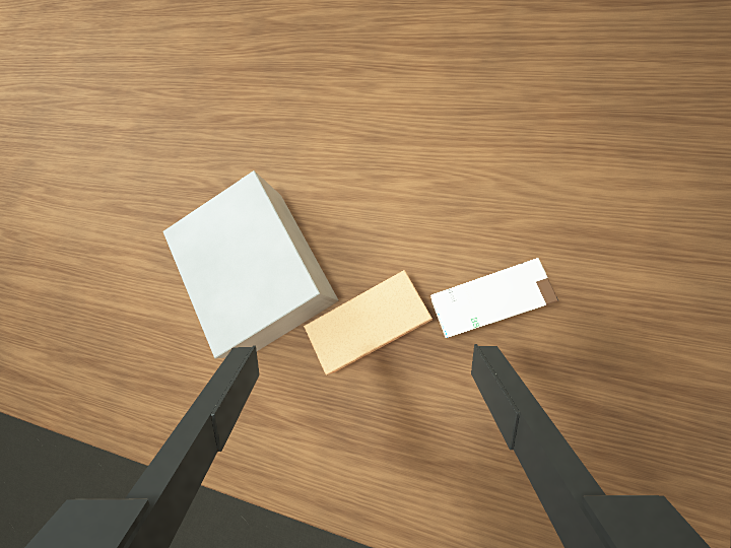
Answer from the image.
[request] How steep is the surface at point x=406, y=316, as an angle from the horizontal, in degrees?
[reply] 0°
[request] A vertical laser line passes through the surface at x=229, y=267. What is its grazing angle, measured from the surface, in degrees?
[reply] 90°
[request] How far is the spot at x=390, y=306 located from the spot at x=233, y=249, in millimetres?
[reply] 148mm
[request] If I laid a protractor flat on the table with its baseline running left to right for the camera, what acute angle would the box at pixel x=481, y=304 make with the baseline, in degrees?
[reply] 18°
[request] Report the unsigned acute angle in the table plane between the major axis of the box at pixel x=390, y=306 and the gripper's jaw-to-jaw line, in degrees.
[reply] 27°
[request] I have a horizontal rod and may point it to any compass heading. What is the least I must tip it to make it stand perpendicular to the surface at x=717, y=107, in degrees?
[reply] 90°
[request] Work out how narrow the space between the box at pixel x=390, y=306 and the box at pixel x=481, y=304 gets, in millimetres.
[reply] 5mm
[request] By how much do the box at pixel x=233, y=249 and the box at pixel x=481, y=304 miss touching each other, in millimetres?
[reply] 89mm
